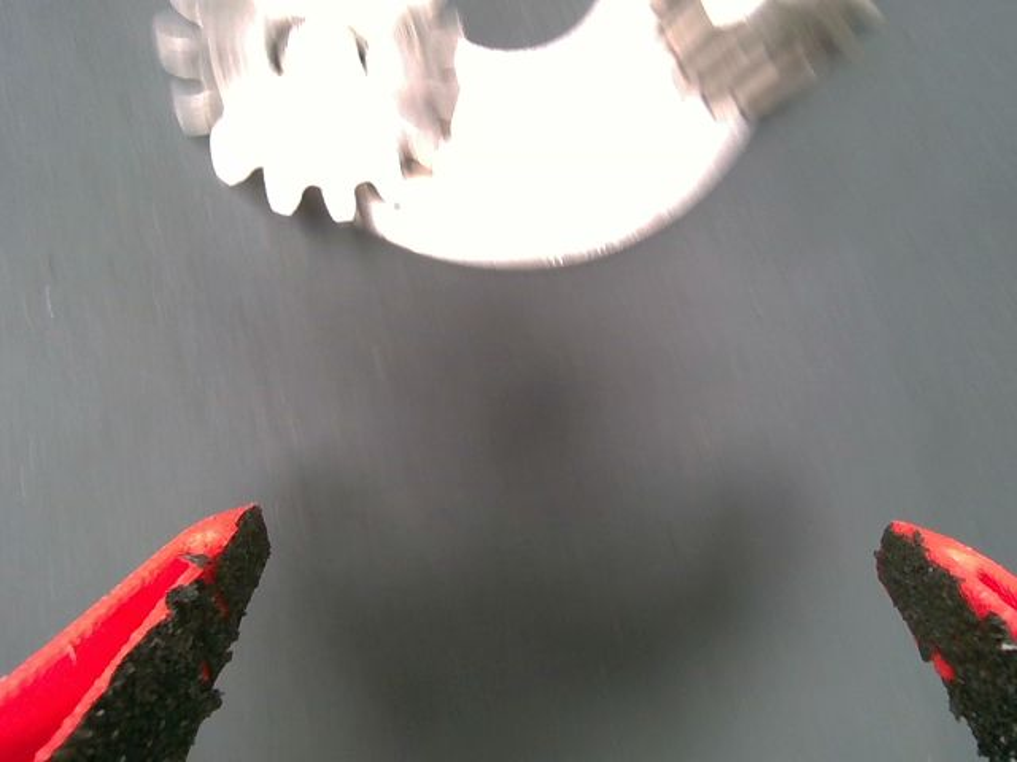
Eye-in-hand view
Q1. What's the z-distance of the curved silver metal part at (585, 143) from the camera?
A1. The range from the camera to the curved silver metal part at (585, 143) is 14.6 cm.

